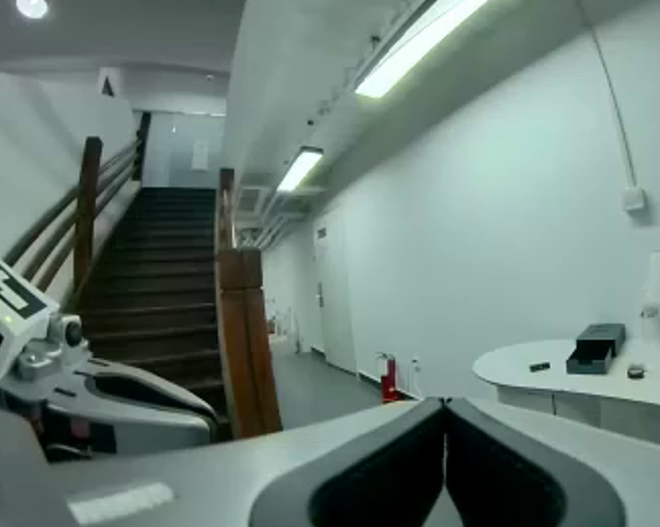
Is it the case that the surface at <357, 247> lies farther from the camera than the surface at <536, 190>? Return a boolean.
true

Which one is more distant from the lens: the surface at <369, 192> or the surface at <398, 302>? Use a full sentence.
From the camera's viewpoint, the farther of the surface at <369, 192> and the surface at <398, 302> is the surface at <369, 192>.

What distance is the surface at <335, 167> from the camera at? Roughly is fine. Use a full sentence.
Measured from the camera, the surface at <335, 167> is 396 centimetres away.

